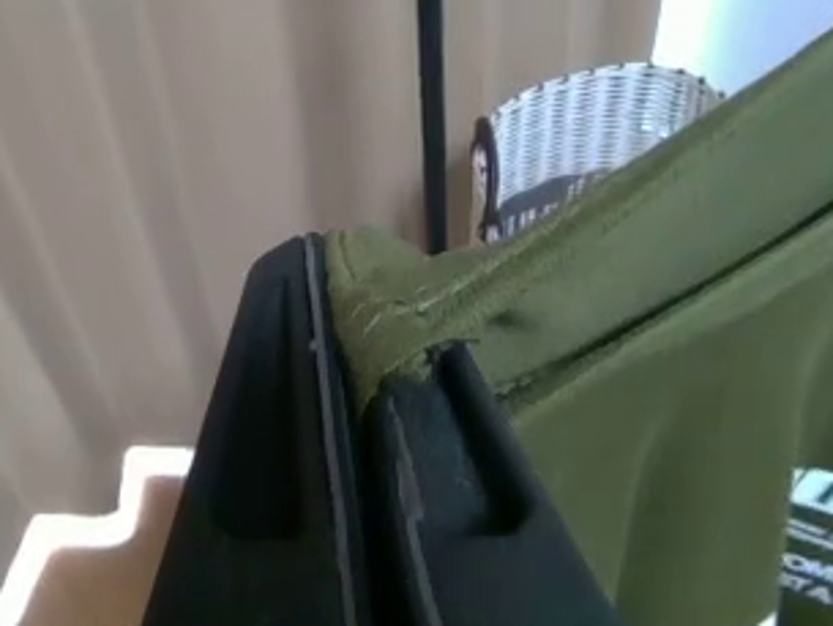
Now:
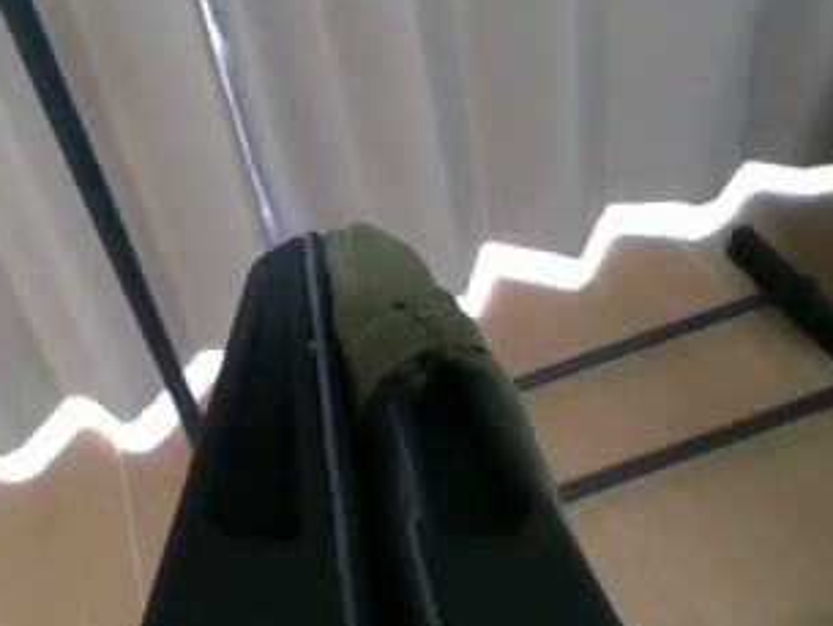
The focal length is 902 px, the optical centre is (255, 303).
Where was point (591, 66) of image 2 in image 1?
[185, 295]
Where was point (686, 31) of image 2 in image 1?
[262, 248]
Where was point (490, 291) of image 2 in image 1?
[143, 499]
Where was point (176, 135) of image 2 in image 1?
out of view
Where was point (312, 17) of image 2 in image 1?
out of view
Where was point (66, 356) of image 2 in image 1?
out of view
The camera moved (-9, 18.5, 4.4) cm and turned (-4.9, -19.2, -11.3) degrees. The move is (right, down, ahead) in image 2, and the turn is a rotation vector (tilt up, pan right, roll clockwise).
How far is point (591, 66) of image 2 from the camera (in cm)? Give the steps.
Match in image 1: (185, 295)
Lens distortion: small
With the camera's turn undone = (185, 295) rotated by (4.9, 19.2, 11.3) degrees = (502, 233)
Disparity in y = 233 - 66 = 167 px
Pixels from centre = 233 - 303 = -70 px
Depth = (focal length × move down - pixels from centre × move ahead) / disparity = (902 × 18.5 - (-70) × 4.4) / 167 = (16687 - (-308)) / 167 = 16995 / 167 = 101.8 cm
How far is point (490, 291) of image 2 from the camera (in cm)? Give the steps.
Match in image 1: (143, 499)
Lens distortion: small
With the camera's turn undone = (143, 499) rotated by (4.9, 19.2, 11.3) degrees = (417, 425)
Disparity in y = 425 - 291 = 134 px
Pixels from centre = 425 - 303 = 122 px
Depth = (focal length × move down - pixels from centre × move ahead) / disparity = (902 × 18.5 - 122 × 4.4) / 134 = (16687 - 536.8) / 134 = 16150.2 / 134 = 120.5 cm
